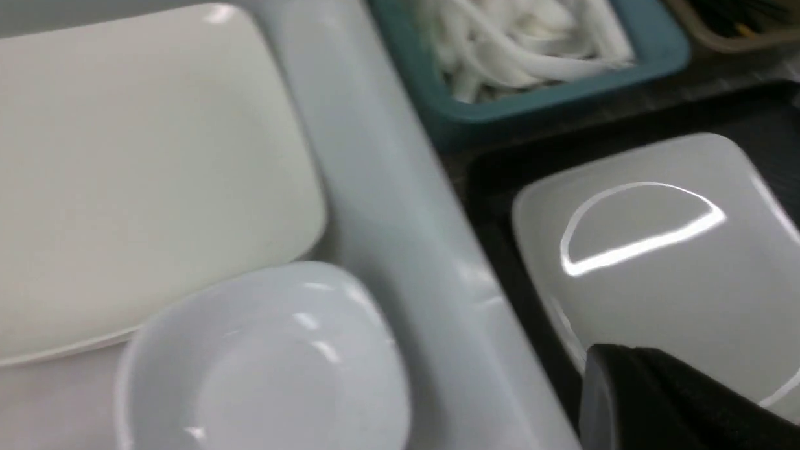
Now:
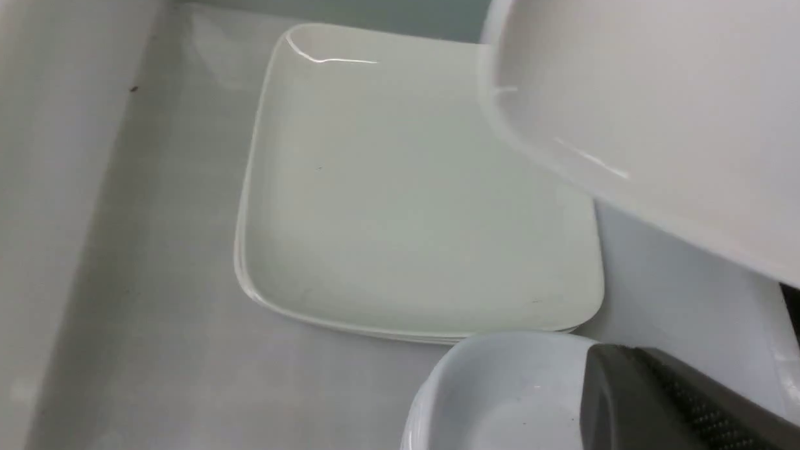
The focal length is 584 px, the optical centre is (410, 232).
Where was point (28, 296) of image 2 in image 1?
out of view
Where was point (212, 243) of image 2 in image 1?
out of view
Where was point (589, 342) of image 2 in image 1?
[290, 264]
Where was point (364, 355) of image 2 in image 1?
[103, 366]
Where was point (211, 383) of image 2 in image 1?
out of view
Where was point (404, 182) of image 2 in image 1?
[87, 174]
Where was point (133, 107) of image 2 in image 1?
out of view
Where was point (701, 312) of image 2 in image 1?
[380, 196]
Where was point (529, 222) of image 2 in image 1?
[239, 167]
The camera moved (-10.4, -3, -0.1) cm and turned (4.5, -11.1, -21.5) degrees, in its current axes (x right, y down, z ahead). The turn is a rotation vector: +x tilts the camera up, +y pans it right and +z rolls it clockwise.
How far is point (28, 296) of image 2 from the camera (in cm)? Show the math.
Same point in image 1: out of view, so can't triangulate
Depth by eye ≈ 32.3 cm
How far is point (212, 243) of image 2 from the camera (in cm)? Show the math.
Same point in image 1: out of view, so can't triangulate
Depth by eye ≈ 39.3 cm
